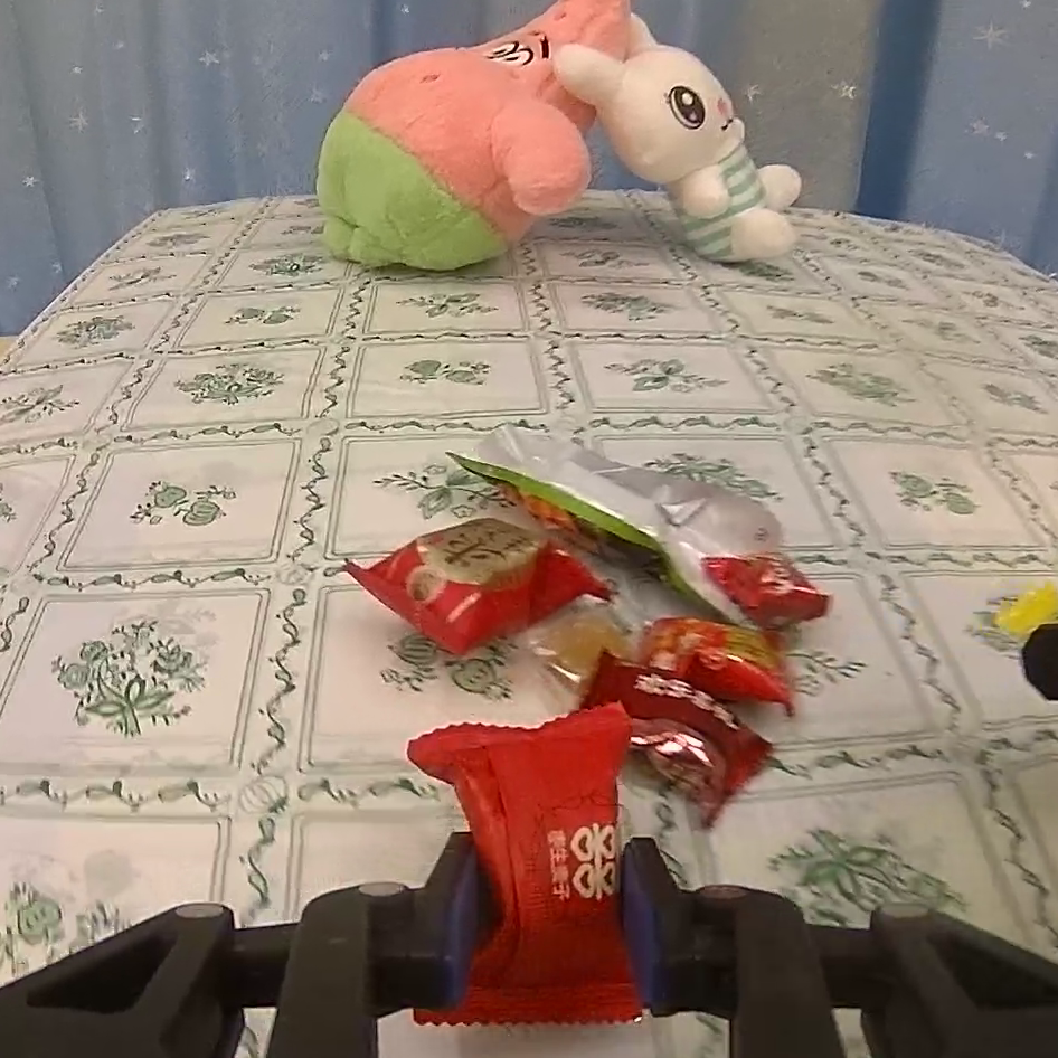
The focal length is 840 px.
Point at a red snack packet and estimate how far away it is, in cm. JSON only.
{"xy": [546, 827], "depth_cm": 14.3}
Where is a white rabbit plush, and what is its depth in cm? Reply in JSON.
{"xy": [702, 133], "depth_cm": 43.2}
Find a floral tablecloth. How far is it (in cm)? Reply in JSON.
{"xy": [131, 502], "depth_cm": 28.7}
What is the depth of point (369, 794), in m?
0.208
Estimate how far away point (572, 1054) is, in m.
0.164
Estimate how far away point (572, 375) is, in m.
0.365
